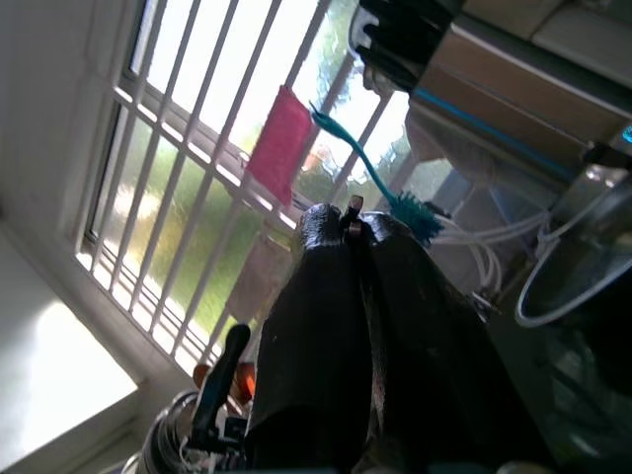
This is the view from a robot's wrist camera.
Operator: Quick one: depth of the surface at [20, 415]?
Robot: 104.5 cm
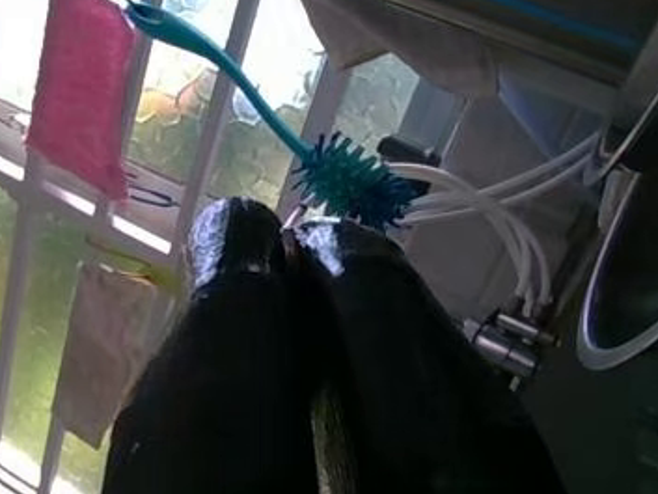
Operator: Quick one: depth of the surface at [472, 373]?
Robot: 6.6 cm
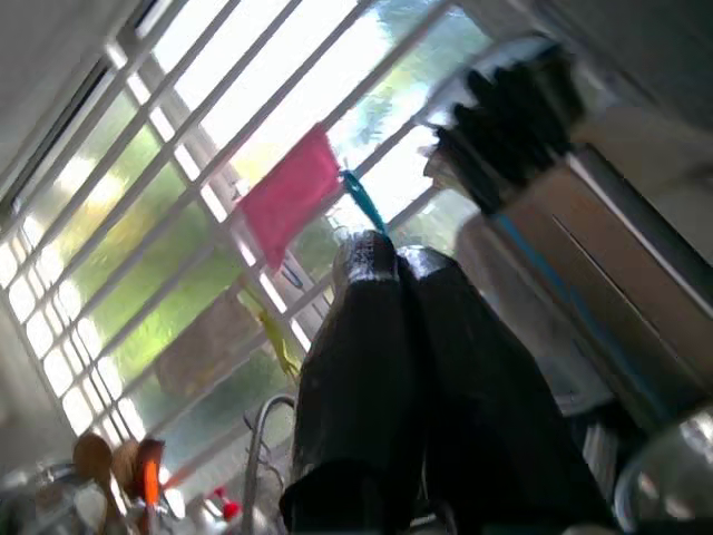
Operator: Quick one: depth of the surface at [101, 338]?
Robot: 96.0 cm
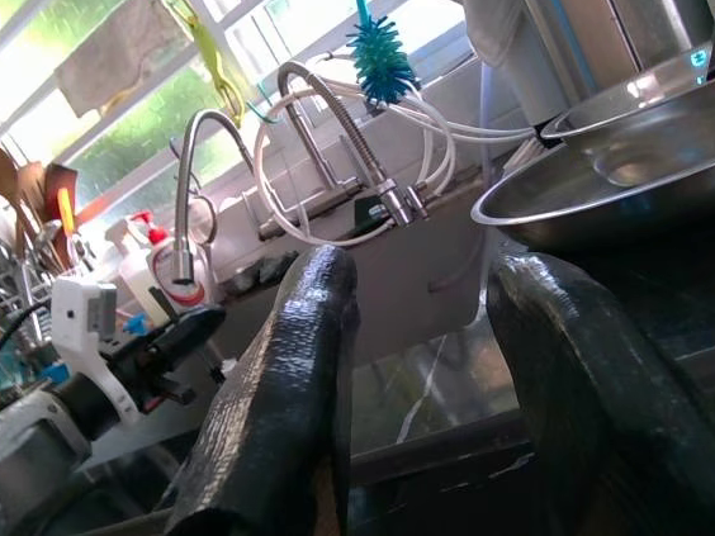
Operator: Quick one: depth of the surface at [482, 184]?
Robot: 59.2 cm
